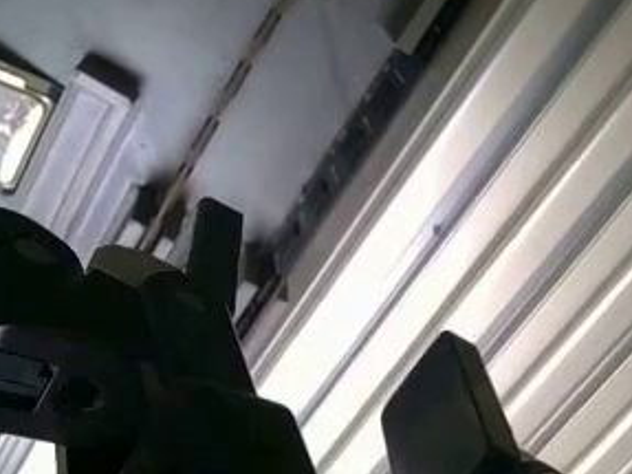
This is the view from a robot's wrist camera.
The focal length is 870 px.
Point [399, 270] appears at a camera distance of 10.9 inches.
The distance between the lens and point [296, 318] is 11.1 inches.
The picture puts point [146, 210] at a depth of 10.0 inches.
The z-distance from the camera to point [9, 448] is 11.8 inches.
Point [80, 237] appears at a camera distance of 10.4 inches.
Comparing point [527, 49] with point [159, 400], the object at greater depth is point [527, 49].
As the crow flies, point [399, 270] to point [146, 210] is 3.2 inches.
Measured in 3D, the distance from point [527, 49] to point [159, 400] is 7.3 inches.
